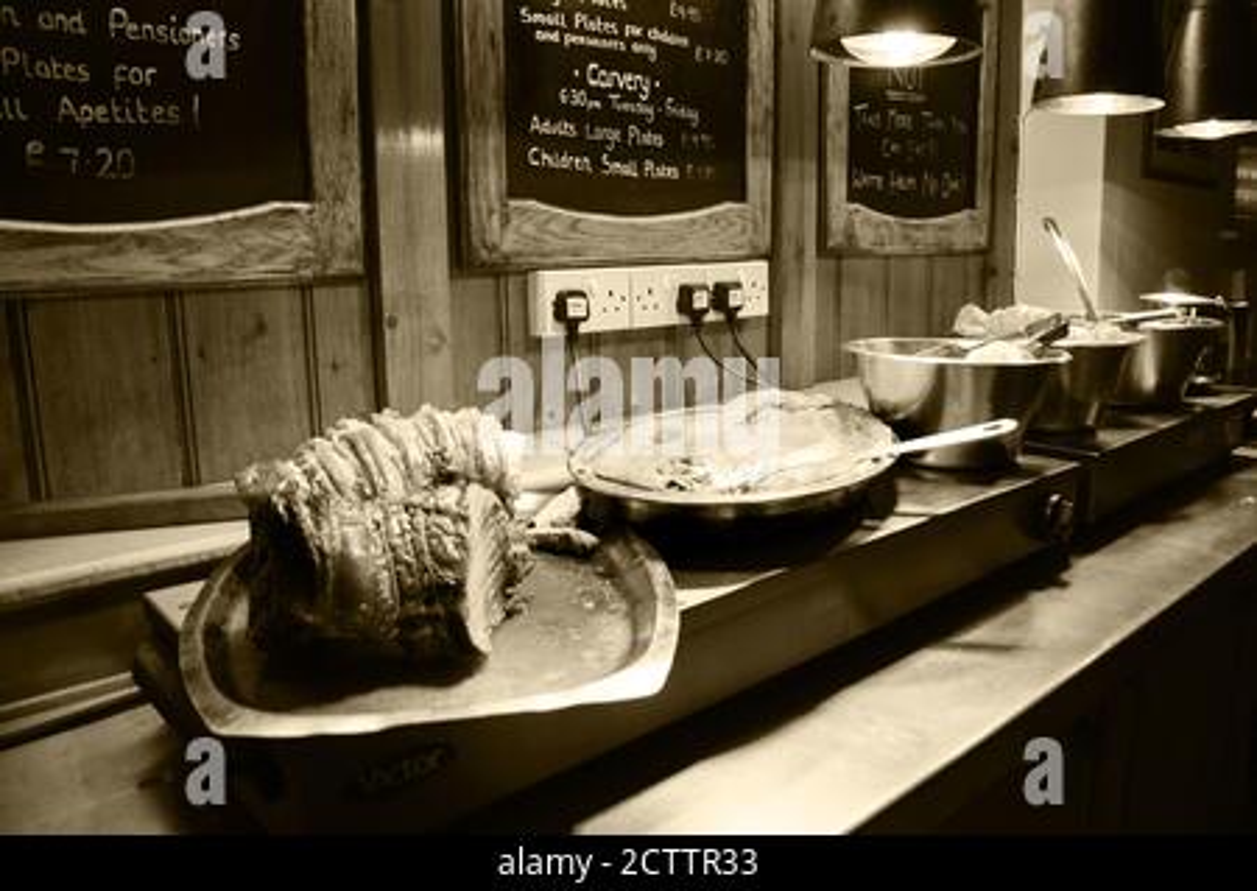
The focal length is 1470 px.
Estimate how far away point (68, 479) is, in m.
1.465
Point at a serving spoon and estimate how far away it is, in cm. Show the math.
Pixel: (884, 451)
Edges: (736, 481), (1018, 425)
Apparent size = sqrt((1018 - 736)^2 + (481 - 425)^2) = 288 px
Actual size ≈ 29.2 cm
Distance from the camera = focal length * actual size / apparent size = 1470 * 29.2 / 288 = 149.0 cm
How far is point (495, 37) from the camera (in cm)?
168.8
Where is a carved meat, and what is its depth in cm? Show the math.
Pixel: (386, 537)
Edges: (247, 565), (512, 512)
Apparent size = sqrt((512 - 247)^2 + (565 - 512)^2) = 270 px
Actual size ≈ 21.4 cm
Distance from the camera = focal length * actual size / apparent size = 1470 * 21.4 / 270 = 116.5 cm
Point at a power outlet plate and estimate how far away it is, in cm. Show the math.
Pixel: (641, 294)
Edges: (532, 305), (766, 283)
Apparent size = sqrt((766 - 532)^2 + (305 - 283)^2) = 235 px
Actual size ≈ 30.2 cm
Distance from the camera = focal length * actual size / apparent size = 1470 * 30.2 / 235 = 188.9 cm
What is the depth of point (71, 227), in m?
1.427
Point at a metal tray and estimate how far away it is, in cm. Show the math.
Pixel: (526, 660)
Edges: (191, 688), (677, 627)
Apparent size = sqrt((677 - 191)^2 + (688 - 627)^2) = 490 px
Actual size ≈ 38.6 cm
Distance from the camera = focal length * actual size / apparent size = 1470 * 38.6 / 490 = 115.8 cm
